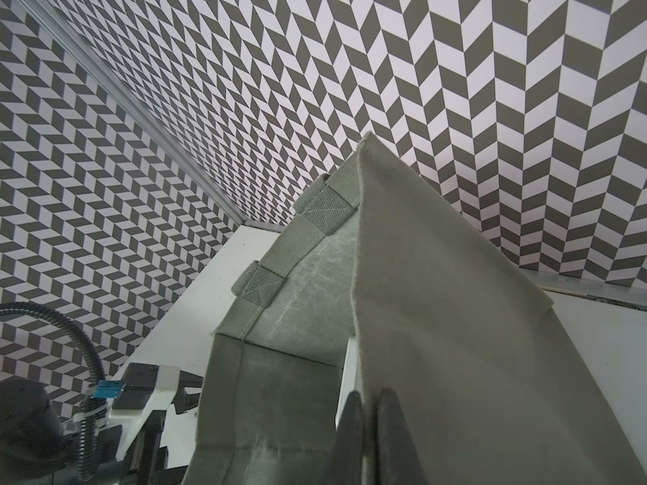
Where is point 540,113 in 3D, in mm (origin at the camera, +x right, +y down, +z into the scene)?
(192, -107, 226)

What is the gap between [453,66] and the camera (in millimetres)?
241

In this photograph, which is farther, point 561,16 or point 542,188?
point 542,188

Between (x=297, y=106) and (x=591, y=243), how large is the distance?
40.0 cm

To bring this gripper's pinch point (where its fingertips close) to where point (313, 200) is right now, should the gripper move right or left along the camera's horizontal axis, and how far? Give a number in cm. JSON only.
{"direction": "left", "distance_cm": 2.0}

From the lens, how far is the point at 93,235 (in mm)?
681

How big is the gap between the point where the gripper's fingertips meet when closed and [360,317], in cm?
2.9

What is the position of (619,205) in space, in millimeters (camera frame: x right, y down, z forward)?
(288, -34, 238)

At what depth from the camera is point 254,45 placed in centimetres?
35.9

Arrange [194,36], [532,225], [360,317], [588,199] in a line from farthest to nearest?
[194,36] > [532,225] > [588,199] > [360,317]

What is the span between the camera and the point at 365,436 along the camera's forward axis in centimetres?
7.3

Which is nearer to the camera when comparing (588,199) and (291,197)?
(588,199)

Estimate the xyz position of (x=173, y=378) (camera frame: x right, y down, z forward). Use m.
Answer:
(-0.162, 0.139, 0.308)

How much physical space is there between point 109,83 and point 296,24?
0.564 metres

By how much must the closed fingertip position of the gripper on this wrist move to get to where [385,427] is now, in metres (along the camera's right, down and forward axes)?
(0.003, -0.007, -0.021)

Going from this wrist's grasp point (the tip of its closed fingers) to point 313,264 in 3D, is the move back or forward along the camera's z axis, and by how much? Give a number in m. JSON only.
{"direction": "forward", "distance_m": 0.152}

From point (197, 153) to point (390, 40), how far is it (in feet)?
1.933

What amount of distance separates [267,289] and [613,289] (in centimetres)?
40.9

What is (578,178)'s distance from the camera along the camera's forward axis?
9.60 inches

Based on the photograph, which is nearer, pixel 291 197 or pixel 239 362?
pixel 239 362

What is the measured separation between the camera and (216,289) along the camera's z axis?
0.700 m

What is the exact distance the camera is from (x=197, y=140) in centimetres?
65.7

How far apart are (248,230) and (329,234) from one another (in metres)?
0.621

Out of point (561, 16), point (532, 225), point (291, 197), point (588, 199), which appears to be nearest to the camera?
point (561, 16)

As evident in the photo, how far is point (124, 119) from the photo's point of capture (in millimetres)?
683

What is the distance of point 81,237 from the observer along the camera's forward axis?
0.667 meters

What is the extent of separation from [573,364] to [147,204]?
0.884 meters
